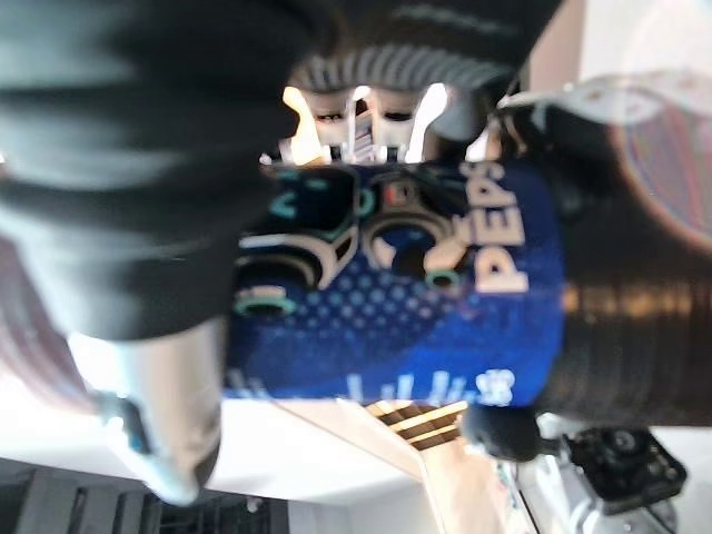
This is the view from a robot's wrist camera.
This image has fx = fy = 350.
Range to the point at (214,283) (inches)? Tell me briefly.
It's about 2.6in away.
Give the depth of the point at (577,304) relative to the camera. I need it in inches. Tell me briefly.
I'd estimate 2.7in.
What is the depth value of the point at (527,322) (inches)? Tell me briefly.
I'd estimate 2.7in.
how far away is the point at (392,250) from the camera in this shot
I need it in inches. Tell me briefly.
It's 2.7in away.
So how far away from us is the point at (574,152) in this picture (inches)? Tell me briefly.
About 3.2in.
distance camera the point at (137,365)
I need it in inches. Tell me briefly.
2.7in, roughly.
